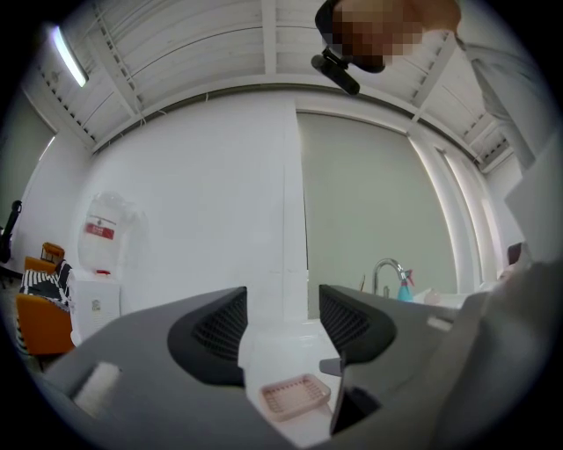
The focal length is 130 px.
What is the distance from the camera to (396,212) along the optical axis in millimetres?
783

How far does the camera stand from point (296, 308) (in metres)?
0.460

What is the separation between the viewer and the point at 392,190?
84.6cm

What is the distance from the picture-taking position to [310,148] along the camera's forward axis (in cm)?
97.5

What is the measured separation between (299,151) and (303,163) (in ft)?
0.614

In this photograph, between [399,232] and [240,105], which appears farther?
[240,105]

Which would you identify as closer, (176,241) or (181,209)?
(176,241)

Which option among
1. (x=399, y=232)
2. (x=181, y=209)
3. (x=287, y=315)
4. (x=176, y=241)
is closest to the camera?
(x=287, y=315)

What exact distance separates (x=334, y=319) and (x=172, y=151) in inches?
51.41

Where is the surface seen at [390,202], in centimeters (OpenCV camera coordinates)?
(79.4, -15.5, 80.9)

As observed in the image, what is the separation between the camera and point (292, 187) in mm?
643

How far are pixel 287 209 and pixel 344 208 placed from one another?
41.9 cm

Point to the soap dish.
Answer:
[289, 395]

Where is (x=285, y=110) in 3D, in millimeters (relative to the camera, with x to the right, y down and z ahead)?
(28, -979, 932)

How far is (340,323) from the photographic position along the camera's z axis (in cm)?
6.6

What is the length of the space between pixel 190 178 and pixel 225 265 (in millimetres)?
568

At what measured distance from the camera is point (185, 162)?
731 mm

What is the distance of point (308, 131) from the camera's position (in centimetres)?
105.3
